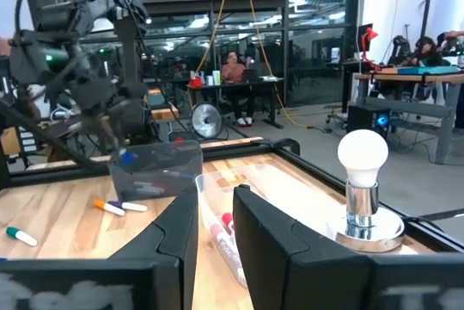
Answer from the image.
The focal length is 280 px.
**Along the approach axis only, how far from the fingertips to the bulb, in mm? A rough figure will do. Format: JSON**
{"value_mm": 242}

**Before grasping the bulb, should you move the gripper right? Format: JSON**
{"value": true}

